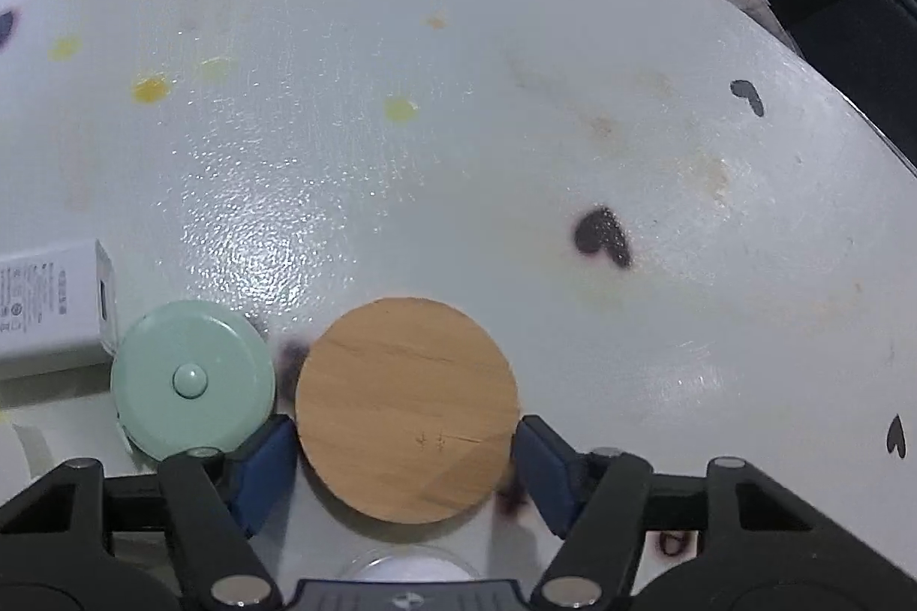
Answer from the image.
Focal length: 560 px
### Someone directly behind the camera, looking where it looks, wants to face the white charger plug at (31,309). Should they turn right or left?
left

### Consider two statements: the mint-green round tape measure at (193,378) is to the right of the white charger plug at (31,309), and the mint-green round tape measure at (193,378) is to the left of the white charger plug at (31,309). Which statement fails, the second claim or the first claim?
the second claim

### Suppose you tipped the photo onto its side so its top edge faced right. Which of the round wooden disc at (405,410) or the white charger plug at (31,309) would sit nearer the left edge?
the round wooden disc

